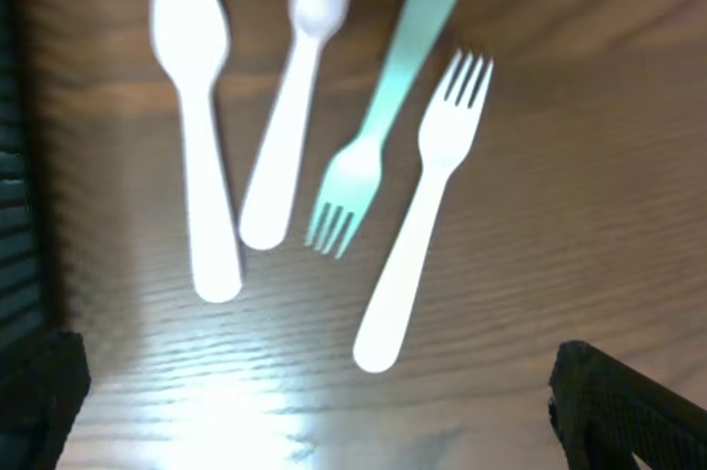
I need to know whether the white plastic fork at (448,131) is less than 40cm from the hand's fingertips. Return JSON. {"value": true}
